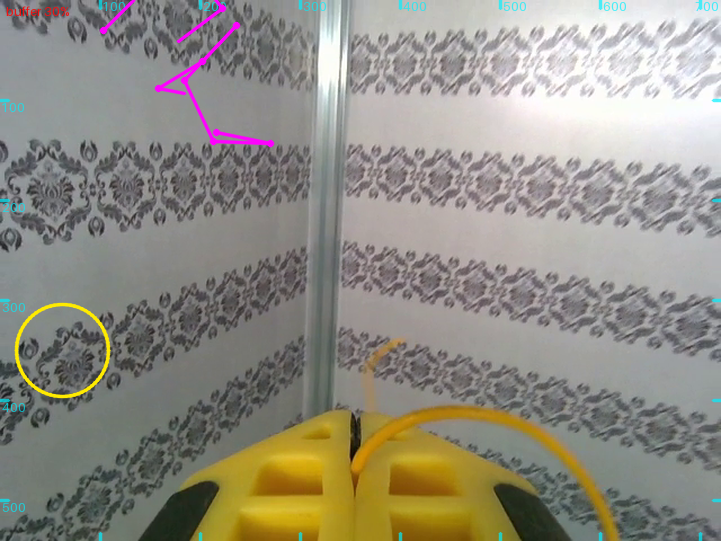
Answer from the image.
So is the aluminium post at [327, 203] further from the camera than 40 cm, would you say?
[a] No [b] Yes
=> b
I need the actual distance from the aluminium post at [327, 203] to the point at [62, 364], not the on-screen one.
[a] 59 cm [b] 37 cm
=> b
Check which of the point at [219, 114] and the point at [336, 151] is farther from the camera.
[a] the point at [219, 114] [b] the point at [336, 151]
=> b
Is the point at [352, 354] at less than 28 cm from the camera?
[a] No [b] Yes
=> a
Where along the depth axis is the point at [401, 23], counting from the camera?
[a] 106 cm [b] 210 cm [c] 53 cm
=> c
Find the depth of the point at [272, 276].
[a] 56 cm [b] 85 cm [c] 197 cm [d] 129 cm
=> a
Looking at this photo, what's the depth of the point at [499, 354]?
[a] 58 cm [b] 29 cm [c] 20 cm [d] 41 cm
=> a
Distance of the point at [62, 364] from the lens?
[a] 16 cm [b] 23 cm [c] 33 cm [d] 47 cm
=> c
